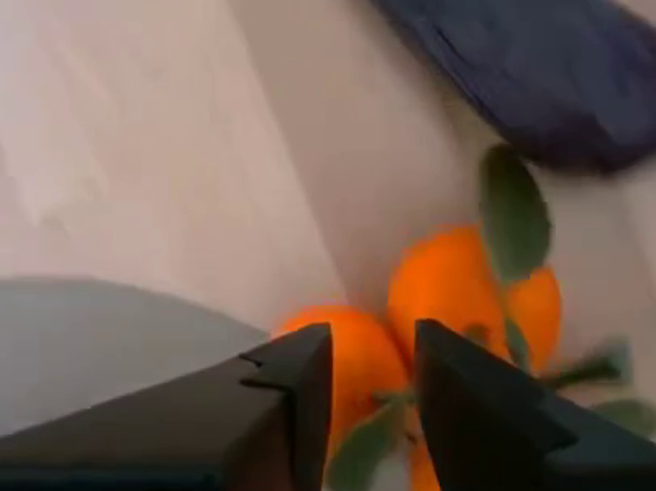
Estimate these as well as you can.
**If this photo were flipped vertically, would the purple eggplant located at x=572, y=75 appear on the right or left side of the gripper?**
right

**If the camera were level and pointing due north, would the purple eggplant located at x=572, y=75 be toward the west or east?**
east

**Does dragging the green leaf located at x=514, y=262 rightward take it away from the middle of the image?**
yes

